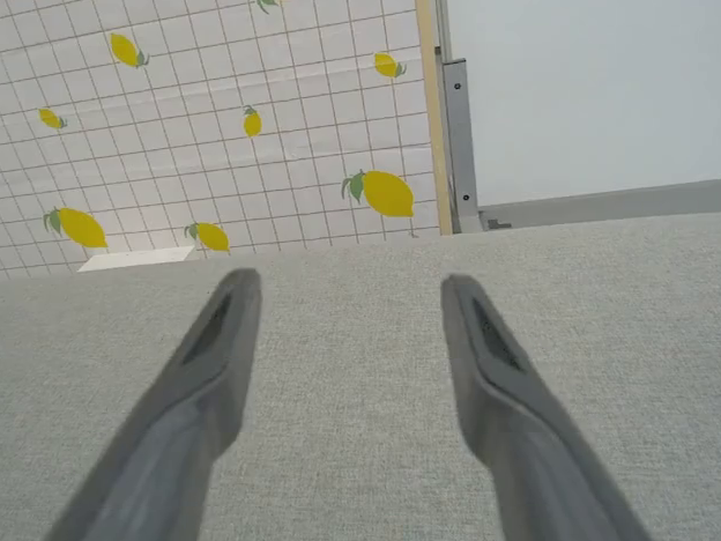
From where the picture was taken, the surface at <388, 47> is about 84 cm away.
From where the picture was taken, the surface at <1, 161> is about 100 cm away.
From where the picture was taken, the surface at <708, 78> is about 99 cm away.
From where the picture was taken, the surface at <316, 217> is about 99 cm away.
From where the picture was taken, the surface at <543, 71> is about 101 cm away.
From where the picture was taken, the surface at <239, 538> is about 24 cm away.
